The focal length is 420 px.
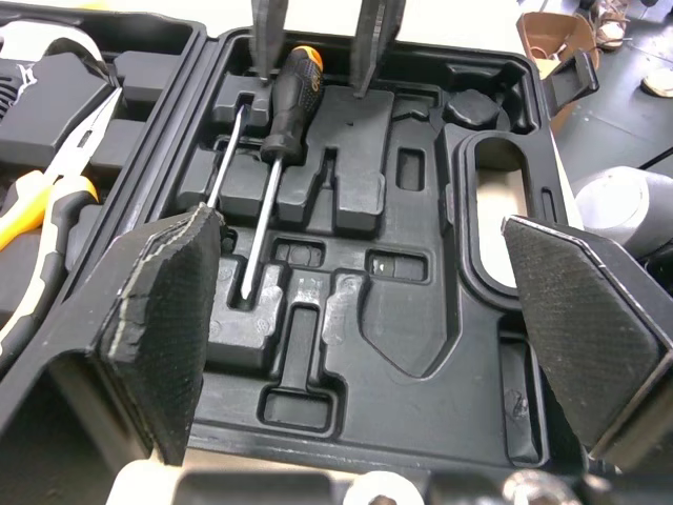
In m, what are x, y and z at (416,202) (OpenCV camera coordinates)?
(0.039, -0.023, 0.200)

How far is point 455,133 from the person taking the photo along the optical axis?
21.6cm

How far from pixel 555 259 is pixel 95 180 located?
0.663 ft

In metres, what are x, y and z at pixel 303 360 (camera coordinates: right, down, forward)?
(-0.012, 0.042, 0.156)

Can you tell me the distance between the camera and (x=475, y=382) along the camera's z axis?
0.472 ft

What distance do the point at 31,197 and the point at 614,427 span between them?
0.727 ft

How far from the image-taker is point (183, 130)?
201mm

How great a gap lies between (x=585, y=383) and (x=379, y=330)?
9.4 centimetres

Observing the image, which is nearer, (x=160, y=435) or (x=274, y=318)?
(x=160, y=435)

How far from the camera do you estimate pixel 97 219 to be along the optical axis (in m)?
0.171

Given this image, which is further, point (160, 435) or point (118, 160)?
point (118, 160)

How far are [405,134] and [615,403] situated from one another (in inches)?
7.32

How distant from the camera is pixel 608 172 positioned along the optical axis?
399 mm

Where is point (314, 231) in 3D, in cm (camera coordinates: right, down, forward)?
(-0.9, -0.8, 18.8)

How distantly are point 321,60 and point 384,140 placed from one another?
6.2 centimetres

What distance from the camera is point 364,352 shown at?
0.150 metres

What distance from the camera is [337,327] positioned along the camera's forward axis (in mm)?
155

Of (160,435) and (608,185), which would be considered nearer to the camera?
(160,435)

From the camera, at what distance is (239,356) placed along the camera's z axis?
150mm

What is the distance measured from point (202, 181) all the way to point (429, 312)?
4.72 inches

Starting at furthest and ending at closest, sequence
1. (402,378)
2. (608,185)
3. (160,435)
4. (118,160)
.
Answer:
(608,185)
(118,160)
(402,378)
(160,435)

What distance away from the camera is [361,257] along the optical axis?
182mm

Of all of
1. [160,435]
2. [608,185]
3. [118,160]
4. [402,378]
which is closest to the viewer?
[160,435]
